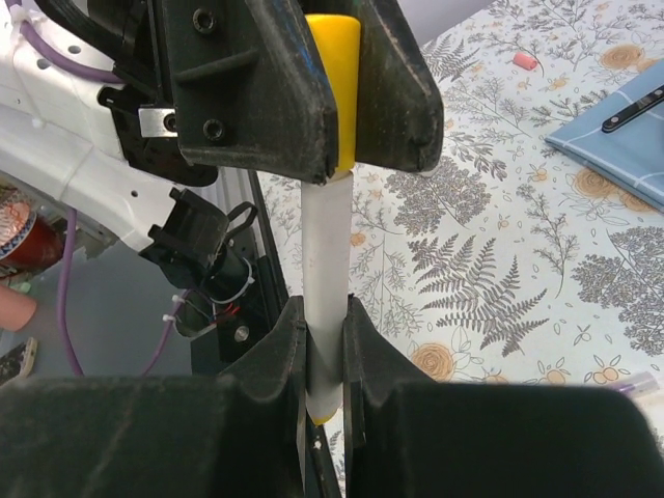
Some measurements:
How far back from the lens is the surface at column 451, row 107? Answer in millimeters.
531 mm
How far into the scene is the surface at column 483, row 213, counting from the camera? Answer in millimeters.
422 mm
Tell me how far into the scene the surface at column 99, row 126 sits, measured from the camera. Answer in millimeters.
246 mm
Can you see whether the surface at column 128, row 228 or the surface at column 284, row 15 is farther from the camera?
The surface at column 128, row 228
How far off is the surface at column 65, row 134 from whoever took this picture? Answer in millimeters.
347 mm
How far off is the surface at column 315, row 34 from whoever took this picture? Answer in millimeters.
79 mm
